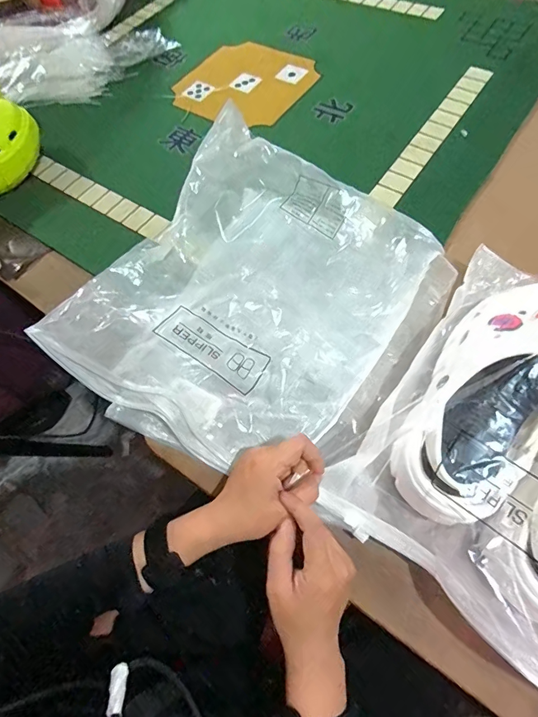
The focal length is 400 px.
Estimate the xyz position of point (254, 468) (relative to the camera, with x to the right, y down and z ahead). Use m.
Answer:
(-0.013, 0.097, 0.355)

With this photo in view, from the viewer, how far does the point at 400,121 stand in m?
0.596

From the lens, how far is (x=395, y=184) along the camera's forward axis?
552mm

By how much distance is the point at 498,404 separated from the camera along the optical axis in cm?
32.1

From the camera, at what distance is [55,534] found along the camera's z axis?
40.21 inches

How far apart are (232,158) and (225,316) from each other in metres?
0.188

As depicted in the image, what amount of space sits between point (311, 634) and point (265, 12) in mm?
986

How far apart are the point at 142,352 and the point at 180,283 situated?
98mm

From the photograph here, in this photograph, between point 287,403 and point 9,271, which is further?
point 9,271

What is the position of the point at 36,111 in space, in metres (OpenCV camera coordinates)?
(-0.388, -0.413, 0.675)

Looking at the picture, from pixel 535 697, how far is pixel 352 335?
0.341 m

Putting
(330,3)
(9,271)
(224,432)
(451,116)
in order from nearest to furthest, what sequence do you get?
(224,432), (9,271), (451,116), (330,3)

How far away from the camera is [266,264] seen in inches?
18.85

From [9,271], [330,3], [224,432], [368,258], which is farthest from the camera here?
[330,3]

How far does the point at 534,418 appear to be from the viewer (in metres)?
0.313

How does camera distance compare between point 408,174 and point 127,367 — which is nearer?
point 127,367

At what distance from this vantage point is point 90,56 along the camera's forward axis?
2.265 ft

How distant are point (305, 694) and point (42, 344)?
385mm

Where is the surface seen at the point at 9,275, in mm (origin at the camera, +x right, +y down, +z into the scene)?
(-342, -110, 534)

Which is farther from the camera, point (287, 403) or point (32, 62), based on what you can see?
point (32, 62)

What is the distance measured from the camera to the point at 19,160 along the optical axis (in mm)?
582

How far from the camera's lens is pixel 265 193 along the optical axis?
19.28 inches

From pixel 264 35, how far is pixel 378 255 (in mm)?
558
